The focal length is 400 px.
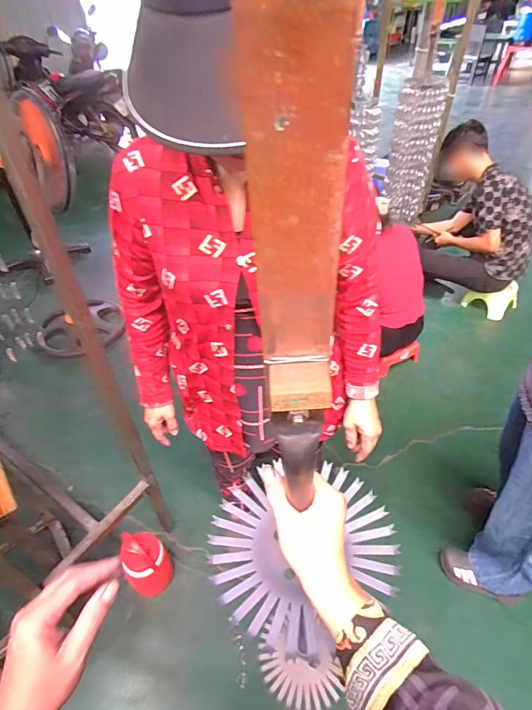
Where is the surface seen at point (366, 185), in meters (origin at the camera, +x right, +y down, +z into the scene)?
(0.162, -0.273, 0.648)

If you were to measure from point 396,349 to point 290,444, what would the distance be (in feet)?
5.986

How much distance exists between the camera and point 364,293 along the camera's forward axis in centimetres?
73.6

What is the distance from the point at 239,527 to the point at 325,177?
0.430 metres

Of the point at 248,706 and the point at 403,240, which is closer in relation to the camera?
the point at 248,706

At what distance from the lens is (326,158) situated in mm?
157

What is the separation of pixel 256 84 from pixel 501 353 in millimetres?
2457

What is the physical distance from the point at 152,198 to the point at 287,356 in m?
0.488

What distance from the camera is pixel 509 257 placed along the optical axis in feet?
7.152

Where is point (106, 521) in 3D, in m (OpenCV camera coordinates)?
(-0.453, 0.474, 1.146)

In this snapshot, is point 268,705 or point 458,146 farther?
point 458,146

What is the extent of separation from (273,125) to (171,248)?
49.9cm

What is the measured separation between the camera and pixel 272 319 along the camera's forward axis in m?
0.218

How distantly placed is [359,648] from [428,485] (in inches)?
56.19

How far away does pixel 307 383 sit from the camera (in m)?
0.228

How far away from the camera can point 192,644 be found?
129.5 cm

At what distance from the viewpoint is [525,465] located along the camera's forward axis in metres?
0.918

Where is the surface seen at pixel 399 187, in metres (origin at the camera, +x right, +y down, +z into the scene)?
(0.837, -1.051, 2.532)

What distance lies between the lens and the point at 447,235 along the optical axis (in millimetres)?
2349

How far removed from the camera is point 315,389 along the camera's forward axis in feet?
0.738

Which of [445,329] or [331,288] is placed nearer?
[331,288]

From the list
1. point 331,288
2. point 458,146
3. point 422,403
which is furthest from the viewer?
point 458,146

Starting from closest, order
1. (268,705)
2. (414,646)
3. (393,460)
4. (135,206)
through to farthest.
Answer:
(414,646) → (135,206) → (268,705) → (393,460)
